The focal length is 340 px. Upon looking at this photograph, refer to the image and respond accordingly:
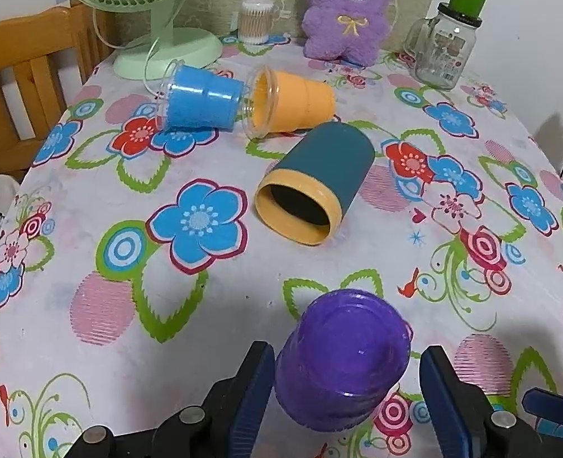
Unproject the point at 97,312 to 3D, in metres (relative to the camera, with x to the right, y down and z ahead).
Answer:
(-0.138, 0.056, 0.222)

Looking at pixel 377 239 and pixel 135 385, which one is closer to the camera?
pixel 135 385

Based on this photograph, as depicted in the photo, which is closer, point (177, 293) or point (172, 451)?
point (172, 451)

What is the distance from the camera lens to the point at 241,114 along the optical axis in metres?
0.368

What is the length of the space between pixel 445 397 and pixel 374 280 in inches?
7.07

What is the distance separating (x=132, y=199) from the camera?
0.952 feet

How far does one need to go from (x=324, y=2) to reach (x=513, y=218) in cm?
40.5

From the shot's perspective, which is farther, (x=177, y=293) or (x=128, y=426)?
(x=177, y=293)

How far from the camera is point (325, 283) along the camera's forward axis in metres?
0.251

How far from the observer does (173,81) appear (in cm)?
30.2

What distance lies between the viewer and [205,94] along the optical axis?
0.315 meters

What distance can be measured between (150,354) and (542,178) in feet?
1.668

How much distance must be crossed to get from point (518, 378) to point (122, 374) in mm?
295

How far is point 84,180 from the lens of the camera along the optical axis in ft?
0.992

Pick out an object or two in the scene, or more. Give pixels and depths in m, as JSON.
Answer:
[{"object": "blue cup", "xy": [201, 103], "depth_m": 0.317}, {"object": "orange cup", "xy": [294, 103], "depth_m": 0.315}, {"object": "purple cup", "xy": [347, 360], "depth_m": 0.135}, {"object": "flowered tablecloth", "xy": [207, 319], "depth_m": 0.228}]

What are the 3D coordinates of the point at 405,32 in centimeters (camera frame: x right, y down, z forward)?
(21.5, -37.9, 54.5)

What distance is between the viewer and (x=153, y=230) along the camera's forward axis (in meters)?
0.269

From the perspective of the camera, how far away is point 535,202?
0.341m
